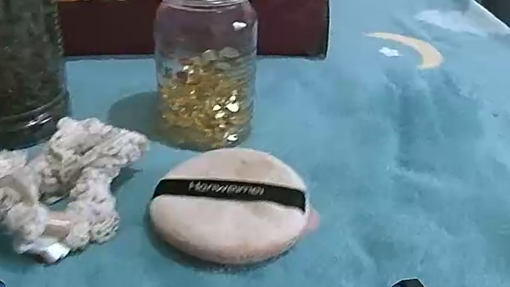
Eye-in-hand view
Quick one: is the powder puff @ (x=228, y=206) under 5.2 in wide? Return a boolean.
true
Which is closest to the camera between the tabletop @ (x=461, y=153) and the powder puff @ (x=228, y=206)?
the powder puff
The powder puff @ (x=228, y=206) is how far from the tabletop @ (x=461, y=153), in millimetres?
123 mm
